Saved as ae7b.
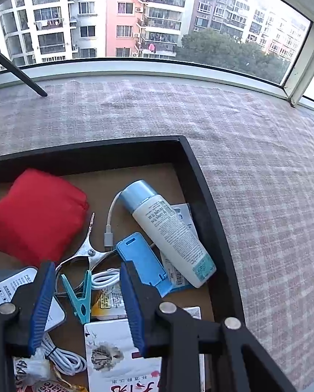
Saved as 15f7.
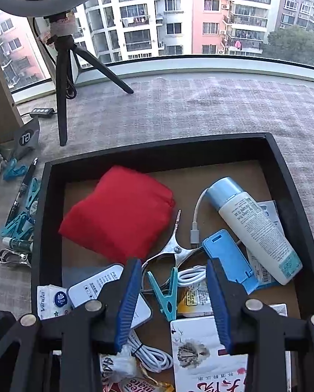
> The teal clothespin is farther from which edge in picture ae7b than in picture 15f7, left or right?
right
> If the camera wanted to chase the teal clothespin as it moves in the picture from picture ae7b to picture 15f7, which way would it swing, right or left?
right
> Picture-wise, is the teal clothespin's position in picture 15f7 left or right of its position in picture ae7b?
right
